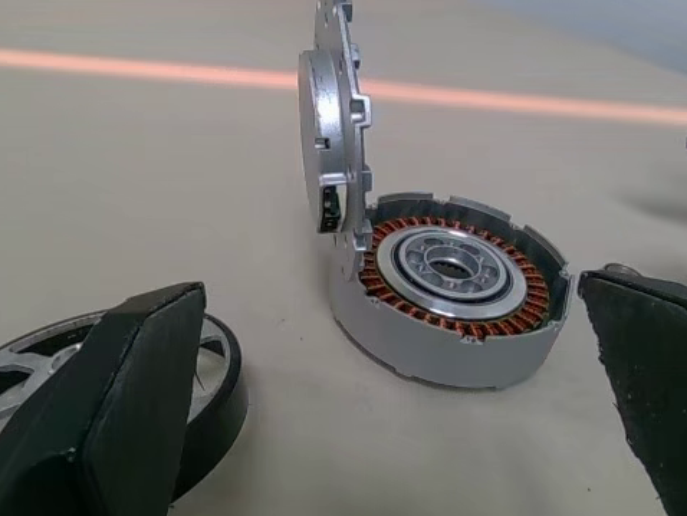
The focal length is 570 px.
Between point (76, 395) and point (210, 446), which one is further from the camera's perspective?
point (210, 446)

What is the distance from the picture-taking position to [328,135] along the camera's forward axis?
0.482ft

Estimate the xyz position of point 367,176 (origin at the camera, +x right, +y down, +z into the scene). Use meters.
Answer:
(0.006, -0.021, 0.146)

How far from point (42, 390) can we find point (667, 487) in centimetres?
8.2

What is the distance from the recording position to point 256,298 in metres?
0.22

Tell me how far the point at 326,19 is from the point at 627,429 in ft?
0.41

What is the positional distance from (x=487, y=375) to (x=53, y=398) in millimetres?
147

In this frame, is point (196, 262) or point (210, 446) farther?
point (196, 262)

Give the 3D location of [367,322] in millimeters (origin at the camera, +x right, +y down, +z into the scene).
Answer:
(8, 21, 189)

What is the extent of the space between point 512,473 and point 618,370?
8.8 cm

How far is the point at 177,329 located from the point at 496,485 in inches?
4.56

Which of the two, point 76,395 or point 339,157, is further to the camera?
point 339,157

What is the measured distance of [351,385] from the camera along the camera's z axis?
190mm

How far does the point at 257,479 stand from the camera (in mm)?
153

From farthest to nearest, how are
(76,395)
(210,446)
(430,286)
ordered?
(430,286), (210,446), (76,395)

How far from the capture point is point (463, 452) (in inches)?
6.86

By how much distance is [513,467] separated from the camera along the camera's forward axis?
0.17 meters

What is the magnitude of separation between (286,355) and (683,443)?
0.14 meters

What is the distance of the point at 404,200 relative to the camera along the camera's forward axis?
0.23 meters

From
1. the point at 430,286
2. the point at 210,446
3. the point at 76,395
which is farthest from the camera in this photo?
the point at 430,286

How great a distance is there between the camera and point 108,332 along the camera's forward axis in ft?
0.25

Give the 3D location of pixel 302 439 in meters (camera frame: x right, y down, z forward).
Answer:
(-0.012, 0.053, 0.168)

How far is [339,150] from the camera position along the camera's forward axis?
14.7cm
